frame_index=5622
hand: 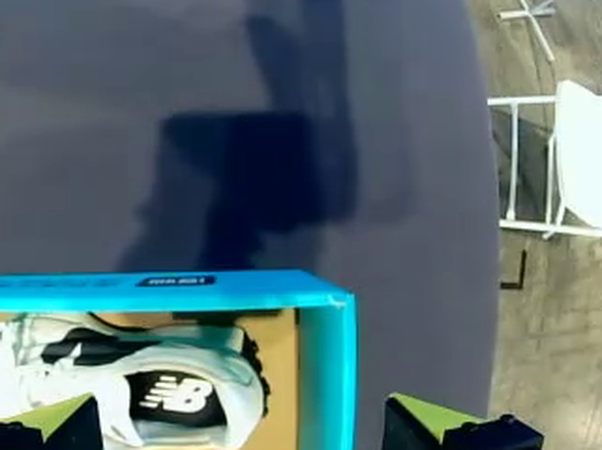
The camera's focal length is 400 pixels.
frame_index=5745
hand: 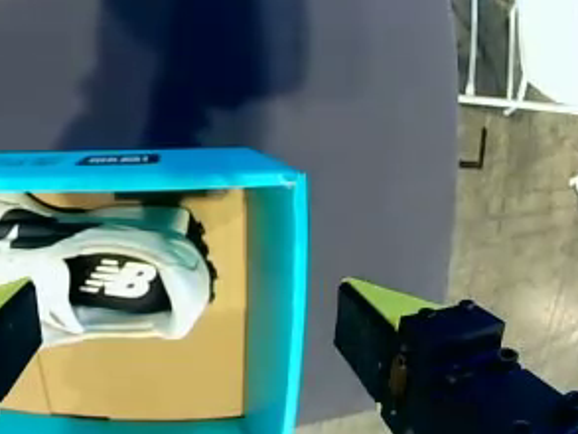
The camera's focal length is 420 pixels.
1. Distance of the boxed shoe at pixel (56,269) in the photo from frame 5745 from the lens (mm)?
That's 237 mm.
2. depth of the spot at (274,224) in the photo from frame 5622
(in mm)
That's 365 mm.
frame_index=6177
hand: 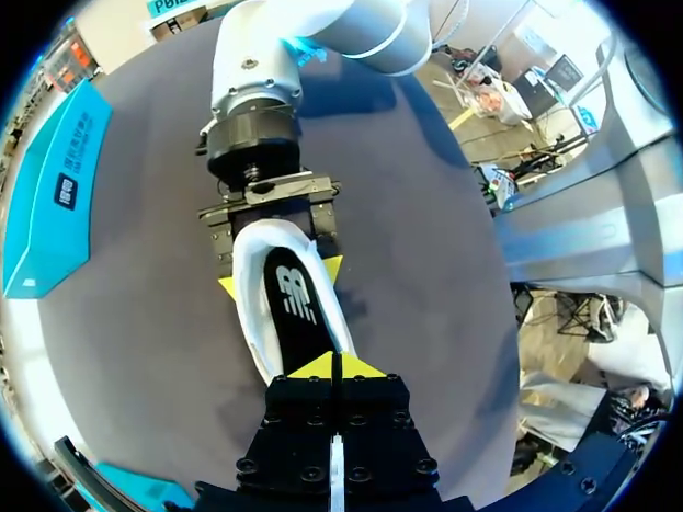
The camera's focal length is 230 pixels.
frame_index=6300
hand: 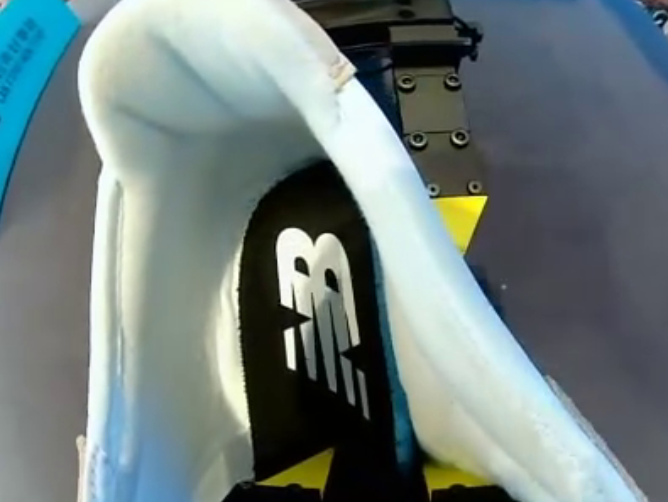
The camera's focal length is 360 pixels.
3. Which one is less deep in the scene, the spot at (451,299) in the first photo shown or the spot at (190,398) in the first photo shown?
The spot at (190,398) in the first photo shown is the nearer one.
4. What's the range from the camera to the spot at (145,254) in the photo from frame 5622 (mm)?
340 mm or so.
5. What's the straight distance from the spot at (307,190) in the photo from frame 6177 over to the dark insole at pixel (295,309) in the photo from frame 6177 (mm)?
My estimate is 111 mm.
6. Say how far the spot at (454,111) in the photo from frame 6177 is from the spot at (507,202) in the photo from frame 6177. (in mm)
Just about 1170 mm.
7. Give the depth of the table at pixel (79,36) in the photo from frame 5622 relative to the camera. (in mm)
Roughly 330 mm.
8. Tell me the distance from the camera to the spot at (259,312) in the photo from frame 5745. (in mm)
Roughly 348 mm from the viewpoint.
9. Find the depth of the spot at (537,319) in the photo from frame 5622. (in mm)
Depth: 1360 mm.
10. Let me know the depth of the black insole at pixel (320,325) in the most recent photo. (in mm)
Maybe 102 mm.
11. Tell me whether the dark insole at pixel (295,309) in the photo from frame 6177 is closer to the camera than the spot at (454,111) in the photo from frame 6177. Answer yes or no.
Yes.
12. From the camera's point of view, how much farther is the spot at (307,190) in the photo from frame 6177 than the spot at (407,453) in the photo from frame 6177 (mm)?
By about 144 mm.
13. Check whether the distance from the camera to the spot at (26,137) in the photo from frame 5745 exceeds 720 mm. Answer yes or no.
No.
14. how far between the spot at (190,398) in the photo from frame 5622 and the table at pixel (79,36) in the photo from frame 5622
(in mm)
Just about 369 mm.
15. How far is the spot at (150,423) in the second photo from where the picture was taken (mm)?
Looks like 400 mm.
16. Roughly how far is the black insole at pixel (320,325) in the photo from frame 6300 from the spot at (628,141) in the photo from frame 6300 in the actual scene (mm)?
I get 189 mm.
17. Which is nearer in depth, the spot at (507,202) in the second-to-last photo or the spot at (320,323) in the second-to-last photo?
The spot at (320,323) in the second-to-last photo.
